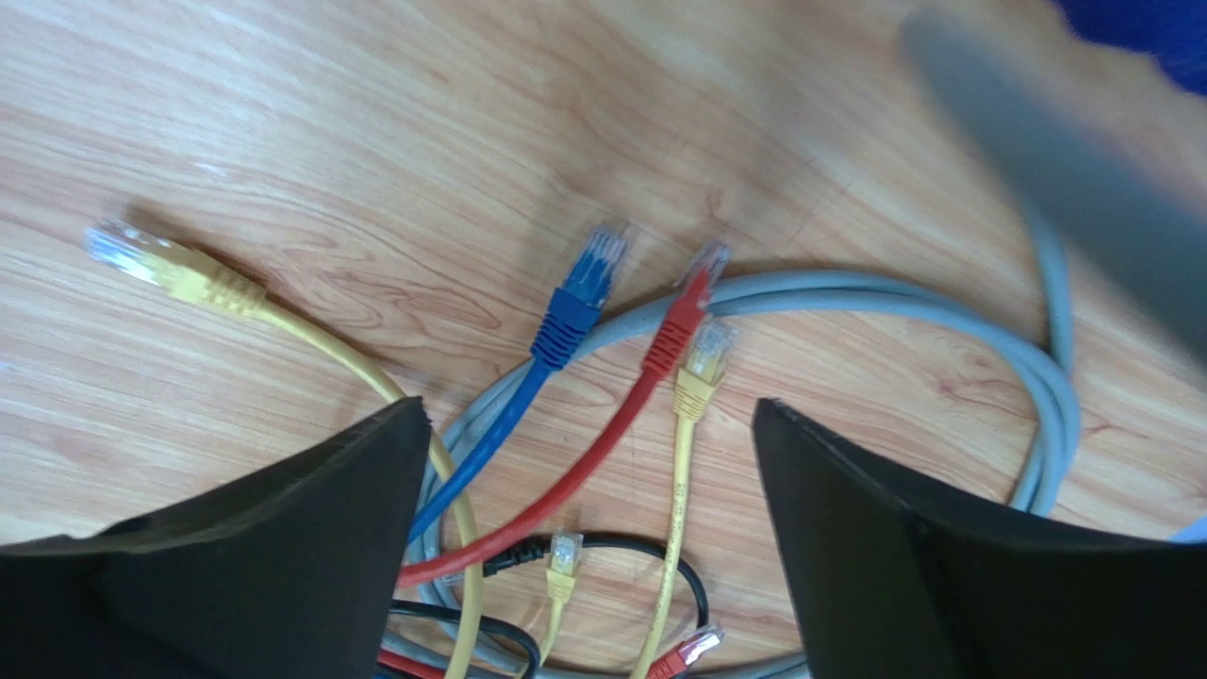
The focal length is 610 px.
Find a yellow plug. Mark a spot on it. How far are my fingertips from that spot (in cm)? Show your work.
Where the fingertips would meet: pixel (593, 407), depth ≈ 14.9 cm
Yellow plug: pixel (157, 260), depth ≈ 17.2 cm
Ahead = object depth − fingertip depth = 17.2 − 14.9 = 2.3 cm
Right of the fingertips ≈ -12.5 cm
Down from the fingertips ≈ -3.9 cm
Total distance = √(ahead² + right² + down²) = √(2.3² + (-12.5)² + (-3.9)²) = 13.3 cm
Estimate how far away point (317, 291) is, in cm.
18.5
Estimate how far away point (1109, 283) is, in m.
0.201
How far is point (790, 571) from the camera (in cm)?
12.5
